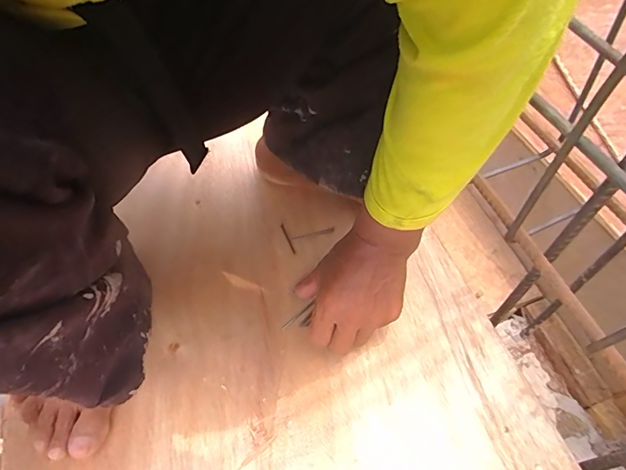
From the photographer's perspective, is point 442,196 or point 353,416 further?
point 353,416

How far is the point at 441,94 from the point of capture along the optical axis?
198mm

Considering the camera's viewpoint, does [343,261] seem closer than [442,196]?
No

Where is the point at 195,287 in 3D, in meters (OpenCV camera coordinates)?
(-0.133, 0.059, 0.464)

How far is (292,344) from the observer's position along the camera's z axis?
0.421m

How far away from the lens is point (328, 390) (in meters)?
0.399

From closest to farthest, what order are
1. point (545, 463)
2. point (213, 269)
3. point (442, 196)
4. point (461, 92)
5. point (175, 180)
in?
point (461, 92), point (442, 196), point (545, 463), point (213, 269), point (175, 180)

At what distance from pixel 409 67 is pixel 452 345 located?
310mm

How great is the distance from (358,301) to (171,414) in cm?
20.7

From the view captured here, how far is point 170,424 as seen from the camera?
384 millimetres

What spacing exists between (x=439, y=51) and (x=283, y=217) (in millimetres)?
353

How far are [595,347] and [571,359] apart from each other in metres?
0.357

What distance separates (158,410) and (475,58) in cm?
38.9

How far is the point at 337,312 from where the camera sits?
0.364 meters

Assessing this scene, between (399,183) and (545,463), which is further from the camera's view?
(545,463)

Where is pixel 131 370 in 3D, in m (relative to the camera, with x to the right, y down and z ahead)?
(-0.139, 0.104, 0.315)

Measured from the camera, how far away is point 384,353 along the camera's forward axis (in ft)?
1.378

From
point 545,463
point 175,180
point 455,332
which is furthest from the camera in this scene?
point 175,180

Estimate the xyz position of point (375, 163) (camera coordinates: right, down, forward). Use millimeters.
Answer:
(48, -55, 315)

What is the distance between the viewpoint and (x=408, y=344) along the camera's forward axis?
42.5 centimetres

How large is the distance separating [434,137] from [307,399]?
0.279 metres

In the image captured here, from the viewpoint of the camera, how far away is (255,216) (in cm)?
51.5

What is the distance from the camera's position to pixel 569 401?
610 millimetres
